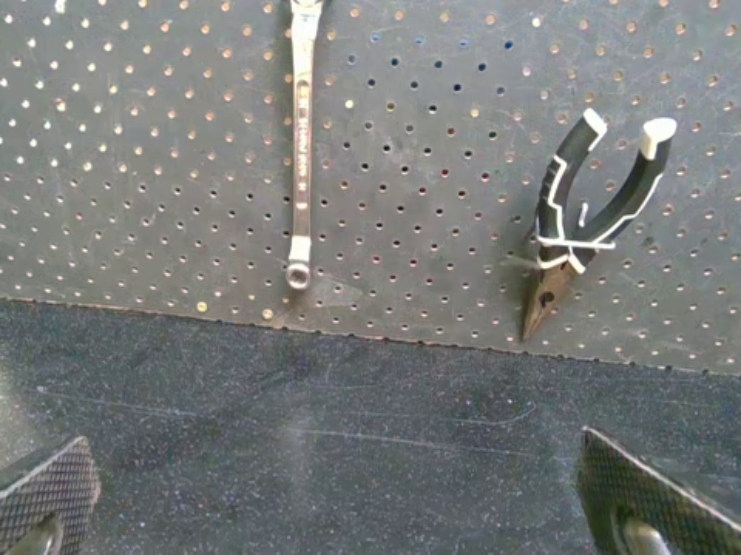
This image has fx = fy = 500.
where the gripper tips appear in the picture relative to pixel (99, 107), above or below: below
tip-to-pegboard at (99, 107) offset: left by 16.9 centimeters / up by 2.8 centimeters / forward by 27.0 centimeters
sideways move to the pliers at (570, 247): right by 13.5 centimeters
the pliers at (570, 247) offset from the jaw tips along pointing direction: 21.8 centimeters
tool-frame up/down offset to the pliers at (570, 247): down by 4.4 centimeters
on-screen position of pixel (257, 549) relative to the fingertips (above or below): below
